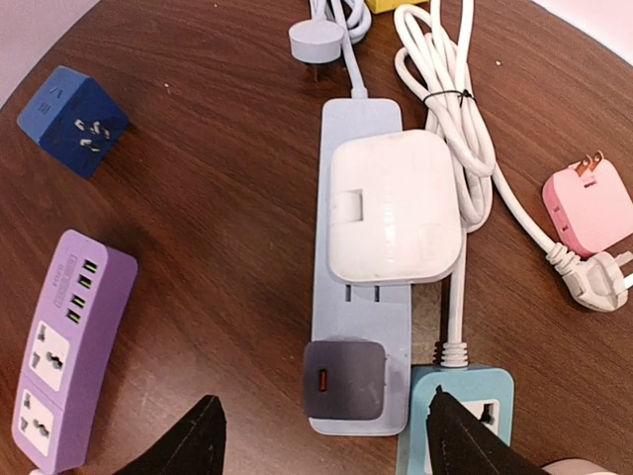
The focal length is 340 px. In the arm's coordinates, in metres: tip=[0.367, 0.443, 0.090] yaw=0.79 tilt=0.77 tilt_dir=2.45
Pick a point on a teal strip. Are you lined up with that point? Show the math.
Teal strip: pixel (463, 382)
Spot straight below the gripper: (330, 408)
Offset right in the picture: about 0.055 m
Offset up in the picture: about 0.003 m
Picture right, in the arm's axes = (cos(yaw), sin(yaw)) = (cos(0.79), sin(0.79)) = (0.704, 0.710)
Picture up, in the arm's axes = (-sin(yaw), cos(yaw)) = (-0.710, 0.704)
Move = offset right * picture right + offset up * picture up = 0.055 * (0.704, 0.710) + 0.003 * (-0.710, 0.704) = (0.037, 0.041) m
Goal = tip + move = (0.367, 0.443) + (0.037, 0.041) = (0.404, 0.484) m
Distance to move = sqrt(0.037^2 + 0.041^2) = 0.055 m
Lined up (within 0.02 m)? 0.055 >= 0.02, so no
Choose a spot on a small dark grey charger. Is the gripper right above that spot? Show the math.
Small dark grey charger: pixel (346, 378)
Spot straight below the gripper: (330, 408)
Offset right in the picture: about 0.005 m
Offset up in the picture: about 0.011 m
Picture right, in the arm's axes = (cos(yaw), sin(yaw)) = (cos(0.79), sin(0.79)) = (0.704, 0.710)
Picture up, in the arm's axes = (-sin(yaw), cos(yaw)) = (-0.710, 0.704)
Move = offset right * picture right + offset up * picture up = 0.005 * (0.704, 0.710) + 0.011 * (-0.710, 0.704) = (-0.004, 0.011) m
Goal = tip + move = (0.367, 0.443) + (-0.004, 0.011) = (0.363, 0.454) m
Distance to move = sqrt((-0.004)^2 + 0.011^2) = 0.012 m
Lined up (within 0.02 m)? 0.012 < 0.02, so yes
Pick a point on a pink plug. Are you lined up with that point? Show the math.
Pink plug: pixel (591, 209)
Spot straight below the gripper: (330, 408)
Offset right in the picture: about 0.160 m
Offset up in the picture: about 0.087 m
Picture right, in the arm's axes = (cos(yaw), sin(yaw)) = (cos(0.79), sin(0.79)) = (0.704, 0.710)
Picture up, in the arm's axes = (-sin(yaw), cos(yaw)) = (-0.710, 0.704)
Move = offset right * picture right + offset up * picture up = 0.160 * (0.704, 0.710) + 0.087 * (-0.710, 0.704) = (0.051, 0.175) m
Goal = tip + move = (0.367, 0.443) + (0.051, 0.175) = (0.418, 0.618) m
Distance to move = sqrt(0.051^2 + 0.175^2) = 0.182 m
Lined up (within 0.02 m)? 0.182 >= 0.02, so no
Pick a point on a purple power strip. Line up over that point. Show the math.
Purple power strip: pixel (65, 366)
Spot straight below the gripper: (330, 408)
Offset right in the picture: about -0.154 m
Offset up in the picture: about 0.001 m
Picture right, in the arm's axes = (cos(yaw), sin(yaw)) = (cos(0.79), sin(0.79)) = (0.704, 0.710)
Picture up, in the arm's axes = (-sin(yaw), cos(yaw)) = (-0.710, 0.704)
Move = offset right * picture right + offset up * picture up = -0.154 * (0.704, 0.710) + 0.001 * (-0.710, 0.704) = (-0.109, -0.109) m
Goal = tip + move = (0.367, 0.443) + (-0.109, -0.109) = (0.258, 0.334) m
Distance to move = sqrt((-0.109)^2 + (-0.109)^2) = 0.154 m
Lined up before the move (within 0.02 m)? 0.154 >= 0.02, so no
